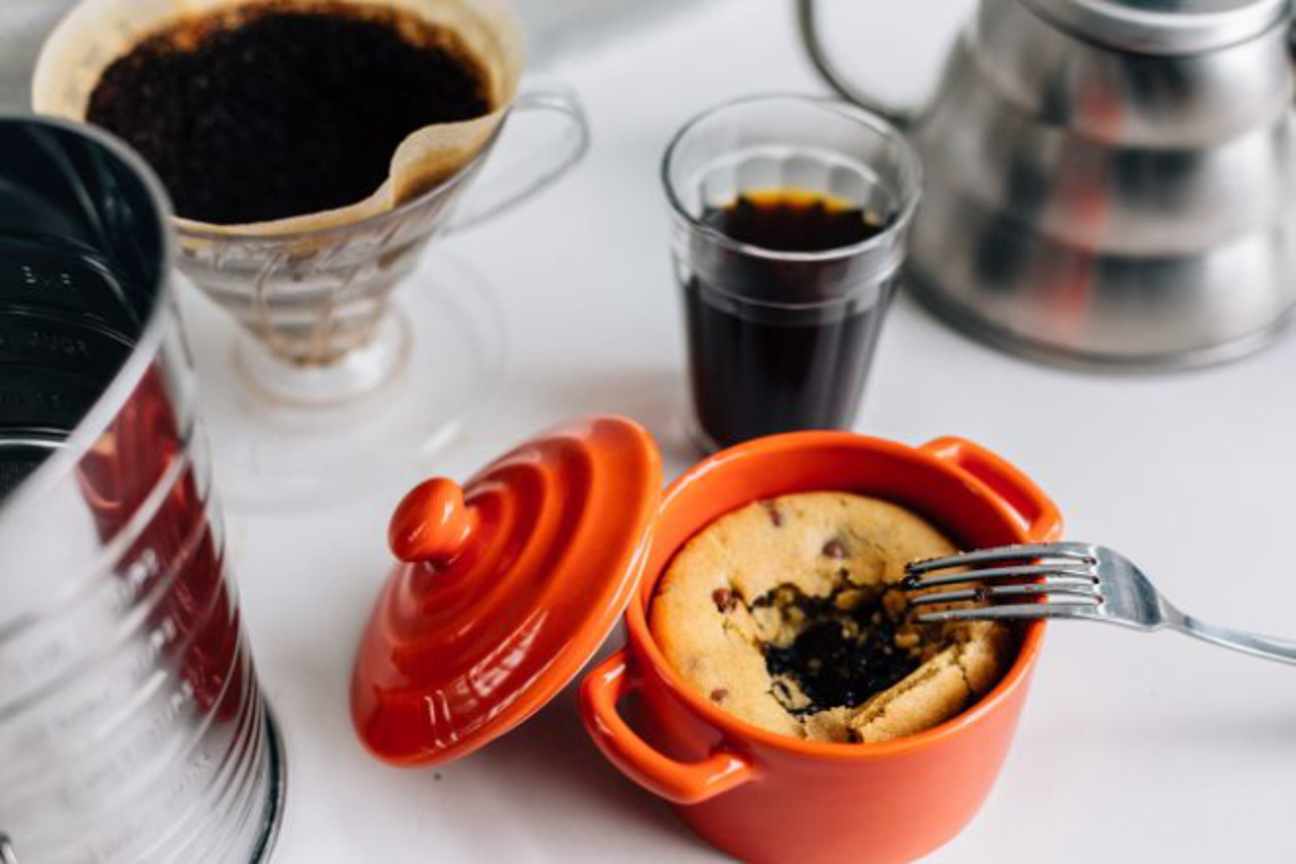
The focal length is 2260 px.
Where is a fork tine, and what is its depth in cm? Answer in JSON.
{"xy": [1008, 612], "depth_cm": 53.5}
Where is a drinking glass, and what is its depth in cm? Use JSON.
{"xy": [785, 296], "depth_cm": 60.2}
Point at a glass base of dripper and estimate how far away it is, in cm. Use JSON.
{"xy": [365, 396], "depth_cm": 67.1}
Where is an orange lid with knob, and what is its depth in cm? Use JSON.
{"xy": [504, 590], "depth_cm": 54.2}
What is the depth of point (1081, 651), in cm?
59.7
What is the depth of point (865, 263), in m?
0.600
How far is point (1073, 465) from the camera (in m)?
0.644
